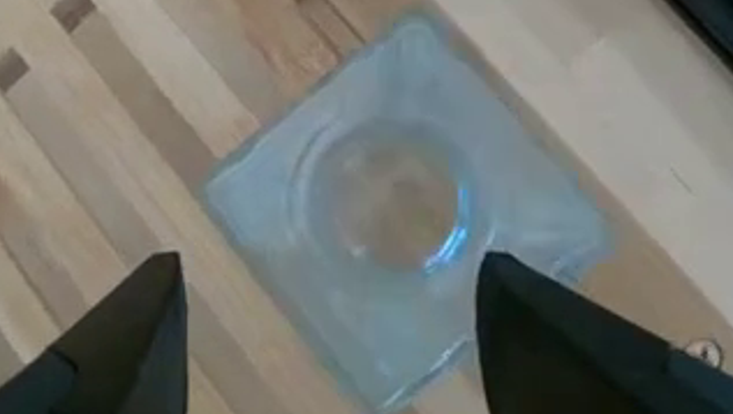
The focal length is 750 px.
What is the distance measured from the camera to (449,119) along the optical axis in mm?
130

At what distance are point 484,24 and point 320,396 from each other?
0.747ft

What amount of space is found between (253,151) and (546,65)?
26.0 cm

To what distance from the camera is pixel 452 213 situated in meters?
0.128

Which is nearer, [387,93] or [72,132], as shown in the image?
[387,93]

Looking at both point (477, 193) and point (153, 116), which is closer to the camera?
point (477, 193)

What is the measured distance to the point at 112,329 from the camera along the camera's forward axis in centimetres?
7.9

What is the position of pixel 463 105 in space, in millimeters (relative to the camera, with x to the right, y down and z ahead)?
(16, -17, 130)

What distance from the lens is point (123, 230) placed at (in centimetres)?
21.0

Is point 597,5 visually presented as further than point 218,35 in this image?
Yes

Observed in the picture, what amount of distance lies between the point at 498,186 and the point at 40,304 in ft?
0.482

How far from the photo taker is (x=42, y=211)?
0.212 metres

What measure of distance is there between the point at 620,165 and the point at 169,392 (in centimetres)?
31.1

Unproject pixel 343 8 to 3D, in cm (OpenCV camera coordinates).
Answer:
(-0.7, -5.5, 20.6)

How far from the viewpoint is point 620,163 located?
0.363 metres

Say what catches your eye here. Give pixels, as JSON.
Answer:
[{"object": "clear square vase", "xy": [403, 209]}]

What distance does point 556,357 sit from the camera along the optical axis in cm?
8.2

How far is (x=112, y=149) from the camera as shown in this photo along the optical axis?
21.1 cm
